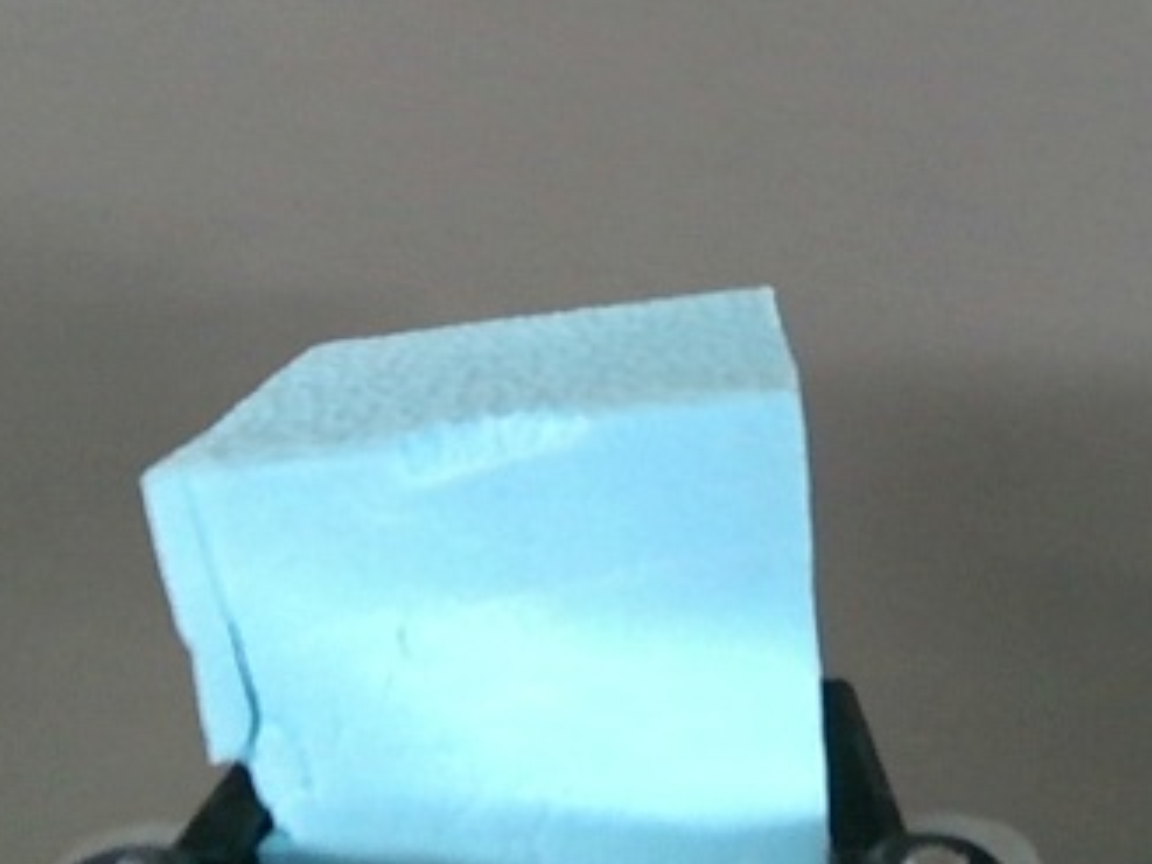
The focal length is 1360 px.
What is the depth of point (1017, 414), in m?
0.34
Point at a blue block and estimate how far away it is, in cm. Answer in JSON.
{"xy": [488, 568], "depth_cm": 12.2}
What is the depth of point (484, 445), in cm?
12.1
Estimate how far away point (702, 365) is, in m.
0.14
